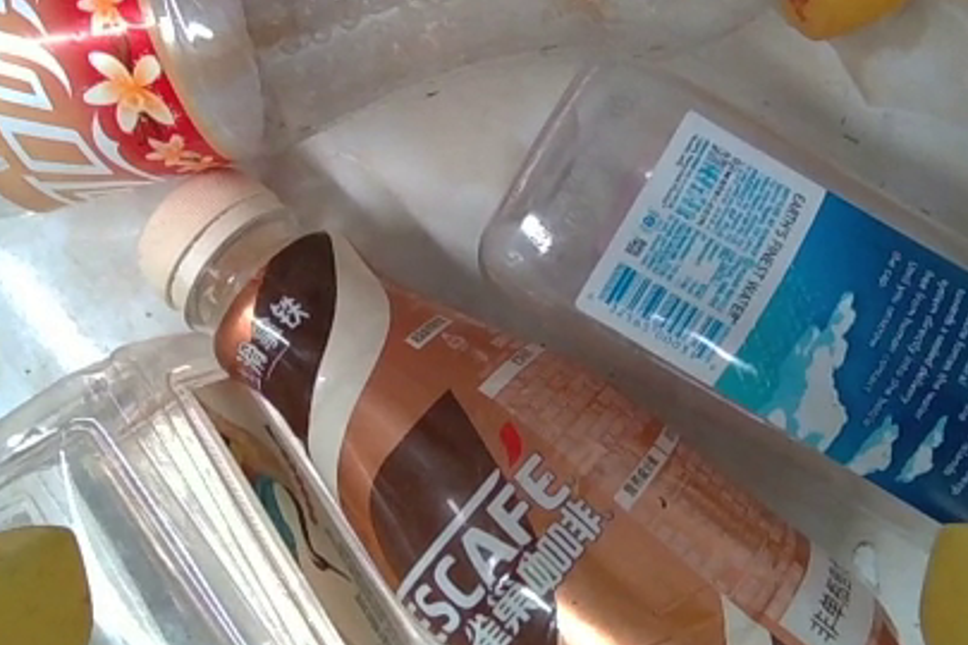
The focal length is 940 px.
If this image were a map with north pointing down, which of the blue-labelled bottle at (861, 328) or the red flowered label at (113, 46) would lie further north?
the blue-labelled bottle
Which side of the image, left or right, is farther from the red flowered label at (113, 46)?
right
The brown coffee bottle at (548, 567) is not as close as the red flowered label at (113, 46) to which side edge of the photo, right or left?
left
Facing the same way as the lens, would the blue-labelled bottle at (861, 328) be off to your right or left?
right
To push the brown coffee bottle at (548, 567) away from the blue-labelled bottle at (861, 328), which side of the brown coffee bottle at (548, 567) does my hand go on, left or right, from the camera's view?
right
